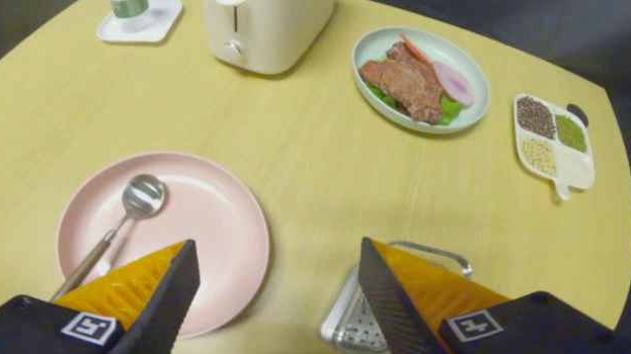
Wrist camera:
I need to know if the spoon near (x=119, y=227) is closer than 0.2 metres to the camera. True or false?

False

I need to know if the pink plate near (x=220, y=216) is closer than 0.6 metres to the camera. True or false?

True

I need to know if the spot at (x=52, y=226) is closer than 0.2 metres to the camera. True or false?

False

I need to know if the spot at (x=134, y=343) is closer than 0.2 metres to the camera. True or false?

True

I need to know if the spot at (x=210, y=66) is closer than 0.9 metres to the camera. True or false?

True

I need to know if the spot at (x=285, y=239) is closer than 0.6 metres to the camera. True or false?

True

